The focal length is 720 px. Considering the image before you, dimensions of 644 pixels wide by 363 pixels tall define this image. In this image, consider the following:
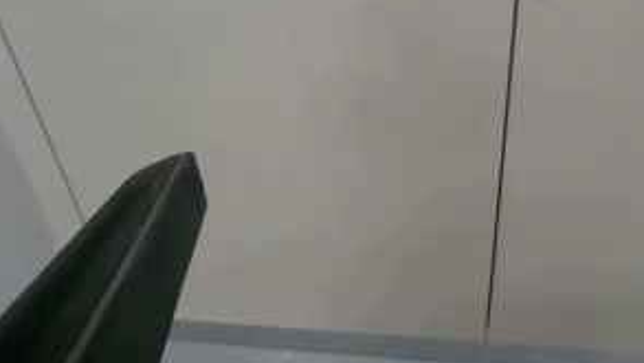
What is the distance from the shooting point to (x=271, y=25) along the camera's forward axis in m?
0.529

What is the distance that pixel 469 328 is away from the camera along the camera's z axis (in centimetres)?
71.7

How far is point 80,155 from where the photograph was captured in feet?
2.153

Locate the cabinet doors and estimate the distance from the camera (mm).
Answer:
[267, 20], 527 mm

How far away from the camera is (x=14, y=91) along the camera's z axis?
624 millimetres

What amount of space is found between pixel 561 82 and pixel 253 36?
22.7cm

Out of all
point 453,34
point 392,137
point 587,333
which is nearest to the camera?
point 453,34

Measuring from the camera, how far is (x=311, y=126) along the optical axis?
0.584 m

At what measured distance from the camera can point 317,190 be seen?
2.063 feet

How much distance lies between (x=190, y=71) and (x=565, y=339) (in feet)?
1.457

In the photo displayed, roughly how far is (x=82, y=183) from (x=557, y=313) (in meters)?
0.460

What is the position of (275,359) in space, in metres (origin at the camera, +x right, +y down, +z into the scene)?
(-0.053, 0.210, 0.859)

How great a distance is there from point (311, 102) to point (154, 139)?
0.476 ft

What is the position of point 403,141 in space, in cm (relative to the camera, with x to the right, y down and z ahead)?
(6.6, -3.2, 57.6)

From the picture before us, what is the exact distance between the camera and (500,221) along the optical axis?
61.3cm

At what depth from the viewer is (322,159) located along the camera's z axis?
60.5 cm

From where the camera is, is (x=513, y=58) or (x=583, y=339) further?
(x=583, y=339)

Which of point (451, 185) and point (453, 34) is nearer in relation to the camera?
point (453, 34)
